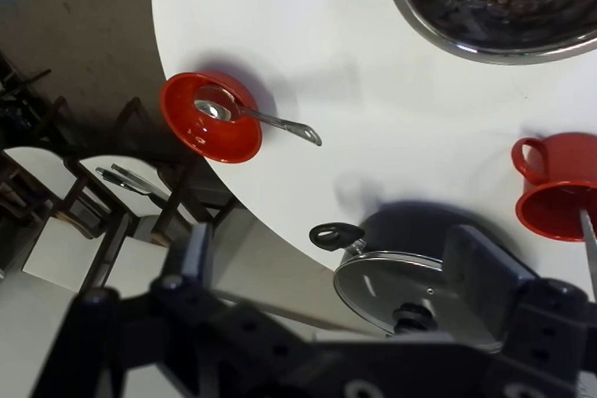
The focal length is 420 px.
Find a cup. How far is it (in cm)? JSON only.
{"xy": [566, 168], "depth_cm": 40.4}
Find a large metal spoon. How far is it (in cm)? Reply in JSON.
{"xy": [216, 104], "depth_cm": 61.3}
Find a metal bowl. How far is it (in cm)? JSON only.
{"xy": [499, 22], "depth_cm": 36.3}
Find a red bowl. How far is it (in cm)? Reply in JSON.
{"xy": [226, 141], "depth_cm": 66.8}
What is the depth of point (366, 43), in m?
0.48
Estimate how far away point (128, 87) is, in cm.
176.0
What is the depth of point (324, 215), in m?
0.76
